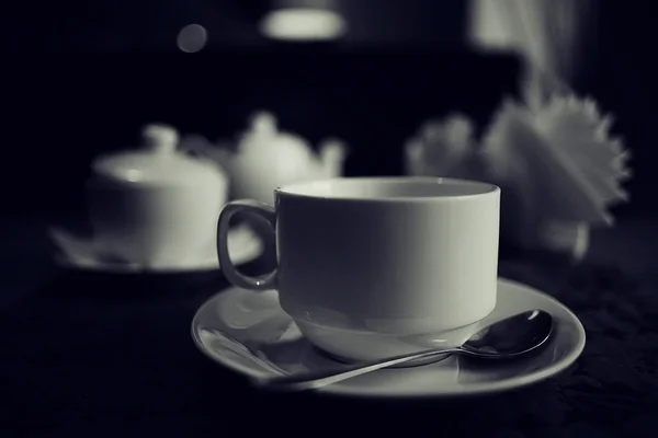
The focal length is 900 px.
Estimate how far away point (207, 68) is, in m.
0.898
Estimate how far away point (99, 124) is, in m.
0.905
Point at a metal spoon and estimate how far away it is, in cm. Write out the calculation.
Location: (477, 347)
Edges: (256, 384), (552, 327)
Size in the image = √((552 − 256)² + (384 − 327)²) = 301 px
Physical size ≈ 12.0 cm
Distance = focal length × physical size / size in the image = 900 × 12.0 / 301 = 35.9 cm
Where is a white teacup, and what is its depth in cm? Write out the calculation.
Location: (379, 261)
Edges: (219, 256), (496, 263)
Size in the image = √((496 − 219)² + (263 − 256)²) = 277 px
Physical size ≈ 10.4 cm
Distance = focal length × physical size / size in the image = 900 × 10.4 / 277 = 33.8 cm
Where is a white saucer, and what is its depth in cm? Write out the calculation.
Location: (409, 381)
Edges: (192, 335), (577, 355)
Size in the image = √((577 − 192)² + (355 − 335)²) = 386 px
Physical size ≈ 15.1 cm
Distance = focal length × physical size / size in the image = 900 × 15.1 / 386 = 35.2 cm
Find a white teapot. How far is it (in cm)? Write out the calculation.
Location: (271, 159)
Edges: (186, 148), (343, 160)
Size in the image = √((343 − 186)² + (160 − 148)²) = 157 px
Physical size ≈ 12.1 cm
Distance = focal length × physical size / size in the image = 900 × 12.1 / 157 = 69.4 cm
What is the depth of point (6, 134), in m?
0.906
